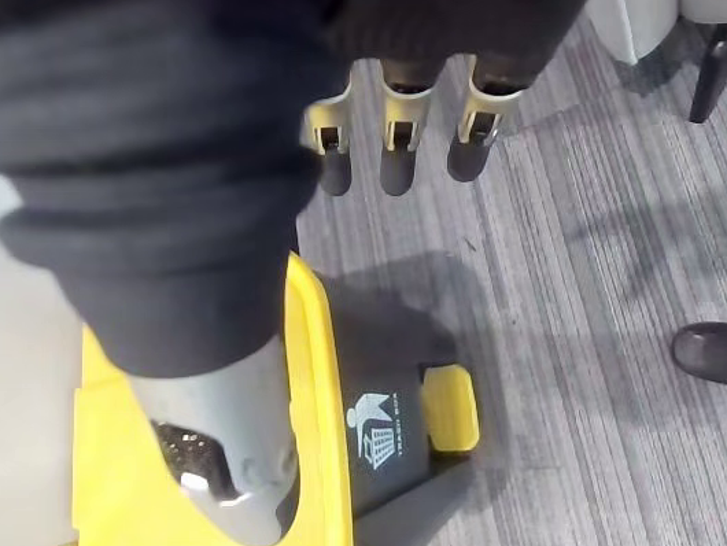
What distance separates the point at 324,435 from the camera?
10.3 in

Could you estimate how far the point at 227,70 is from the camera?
1.8 in

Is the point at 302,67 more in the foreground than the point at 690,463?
yes

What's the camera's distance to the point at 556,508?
21.3 in

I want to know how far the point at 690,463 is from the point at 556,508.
6.3 in

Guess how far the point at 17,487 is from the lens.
15.4 in

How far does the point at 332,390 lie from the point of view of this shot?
10.7 in

